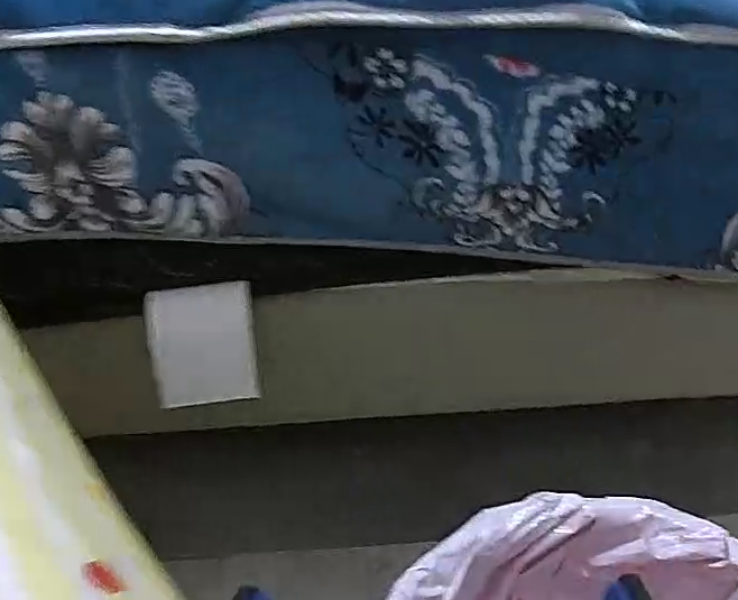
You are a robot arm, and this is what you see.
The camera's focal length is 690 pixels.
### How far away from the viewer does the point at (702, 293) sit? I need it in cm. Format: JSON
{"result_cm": 58.0}

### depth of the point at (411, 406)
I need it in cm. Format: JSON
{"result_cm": 63.4}

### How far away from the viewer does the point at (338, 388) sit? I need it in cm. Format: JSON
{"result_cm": 60.9}

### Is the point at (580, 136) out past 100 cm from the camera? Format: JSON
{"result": false}

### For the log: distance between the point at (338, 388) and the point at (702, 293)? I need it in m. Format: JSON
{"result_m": 0.343}

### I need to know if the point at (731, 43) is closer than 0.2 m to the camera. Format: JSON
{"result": false}

